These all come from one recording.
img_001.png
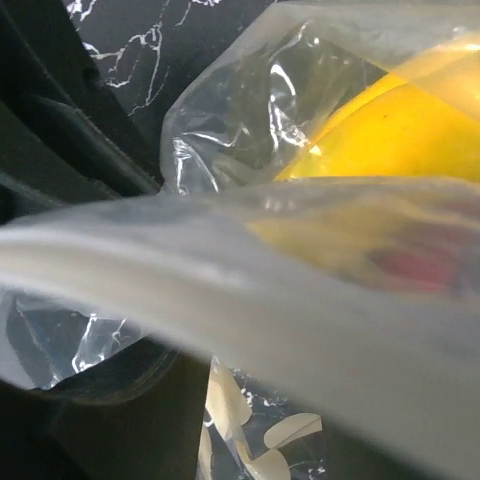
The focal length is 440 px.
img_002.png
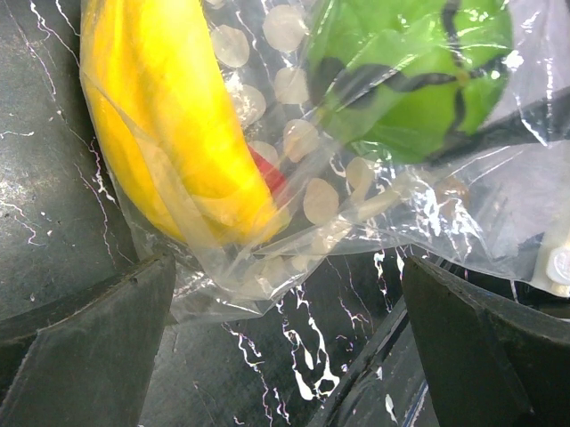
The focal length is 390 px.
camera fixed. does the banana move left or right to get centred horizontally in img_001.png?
left
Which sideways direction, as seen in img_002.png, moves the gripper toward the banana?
left
